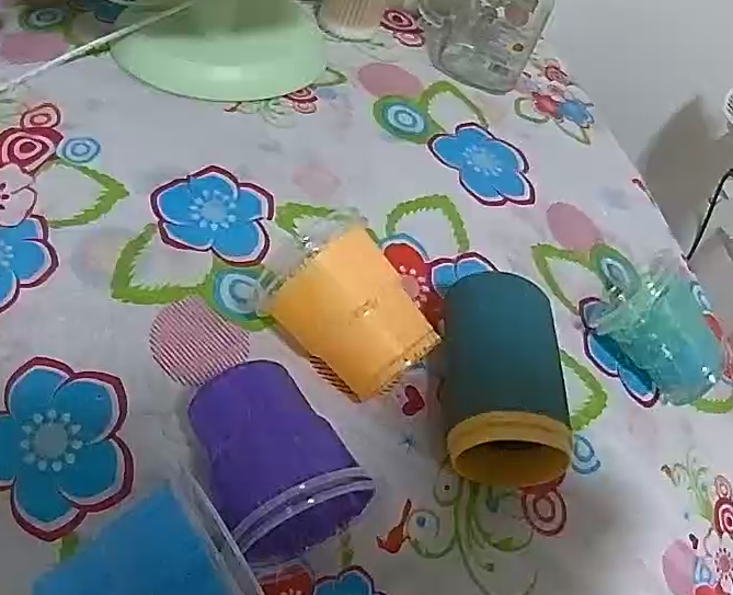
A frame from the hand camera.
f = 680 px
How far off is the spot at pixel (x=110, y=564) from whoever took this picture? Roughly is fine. 222 millimeters
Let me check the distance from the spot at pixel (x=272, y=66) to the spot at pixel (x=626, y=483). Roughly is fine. 384 millimeters
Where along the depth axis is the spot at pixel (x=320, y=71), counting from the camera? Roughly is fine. 533 millimeters
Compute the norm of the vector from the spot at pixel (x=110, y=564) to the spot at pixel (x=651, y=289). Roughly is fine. 344 millimeters
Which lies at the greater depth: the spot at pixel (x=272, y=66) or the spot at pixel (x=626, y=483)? the spot at pixel (x=272, y=66)
